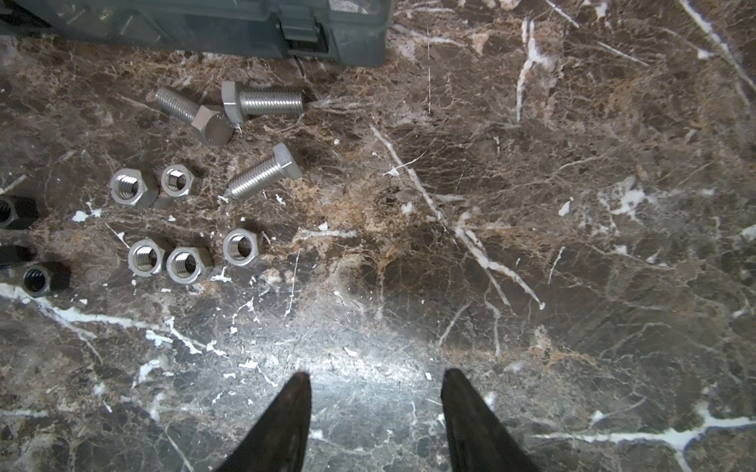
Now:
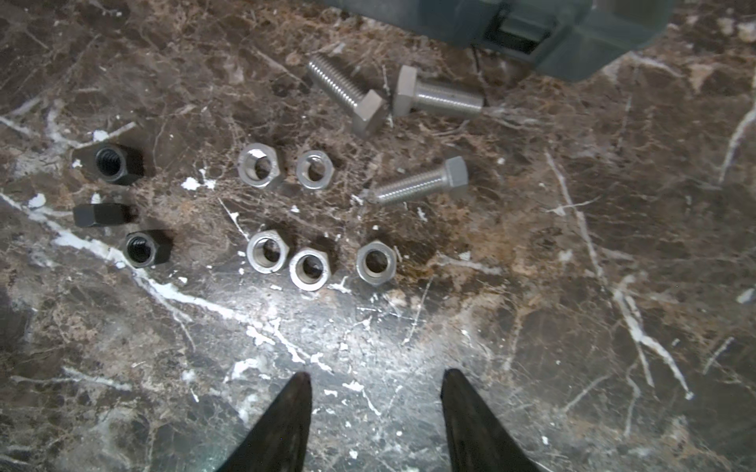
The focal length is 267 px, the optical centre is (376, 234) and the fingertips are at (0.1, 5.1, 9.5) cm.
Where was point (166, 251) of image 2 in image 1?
[65, 279]
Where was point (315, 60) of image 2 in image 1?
[161, 91]
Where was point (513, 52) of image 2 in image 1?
[317, 53]
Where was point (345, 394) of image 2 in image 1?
[242, 373]
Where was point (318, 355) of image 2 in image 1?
[212, 343]
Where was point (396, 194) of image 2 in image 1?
[245, 187]
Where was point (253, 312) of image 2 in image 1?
[149, 316]
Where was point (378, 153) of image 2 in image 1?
[234, 156]
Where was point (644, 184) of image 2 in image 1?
[458, 135]
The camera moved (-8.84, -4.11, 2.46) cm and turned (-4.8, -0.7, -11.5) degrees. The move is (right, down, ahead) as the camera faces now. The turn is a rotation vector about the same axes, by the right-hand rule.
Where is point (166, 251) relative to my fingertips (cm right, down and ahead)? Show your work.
Match in image 1: (65, 279)
Lens distortion: small
Without the rotation = (65, 279) rotated by (4.8, 0.7, 11.5) degrees = (72, 195)
Parallax in x = 72 − 166 = -94 px
Pixels from centre = 72 − 376 = -304 px
Depth = (focal length × move right − pixels from centre × move ahead) ÷ parallax = (267 × (-8.84) − (-304) × 2.46) ÷ (-94) = (-2360.28 − (-747.84)) ÷ (-94) = -1612.44 ÷ (-94) = 17.2 cm
Right of the camera = (x − centre x) × depth ÷ focal length = (166 − 376) × 17.2 ÷ 267 = -13.5 cm
Down from the camera = (y − centre y) × depth ÷ focal length = (251 − 234) × 17.2 ÷ 267 = 1.1 cm
From the fingertips = (right, down, depth) − fingertips = (-13.5, 1.1, 17.2) − (0.1, 5.1, 9.5) = (-13.6, -4.0, 7.7) cm
Between the fingers? no
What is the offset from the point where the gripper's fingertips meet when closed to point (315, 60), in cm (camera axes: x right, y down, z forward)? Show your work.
Match in image 1: (161, 91)
Lens distortion: small
Without the rotation = (161, 91) rotated by (4.8, 0.7, 11.5) degrees = (191, 20)
Parallax in x = 191 − 315 = -124 px
Pixels from centre = 191 − 376 = -185 px
Depth = (focal length × move right − pixels from centre × move ahead) ÷ parallax = (267 × (-8.84) − (-185) × 2.46) ÷ (-124) = (-2360.28 − (-455.1)) ÷ (-124) = -1905.18 ÷ (-124) = 15.4 cm
Right of the camera ≈ -3.5 cm
Down from the camera ≈ -9.4 cm
From the fingertips = (right, down, depth) − fingertips = (-3.5, -9.4, 15.4) − (0.1, 5.1, 9.5) = (-3.6, -14.5, 5.9) cm
Between the fingers? no
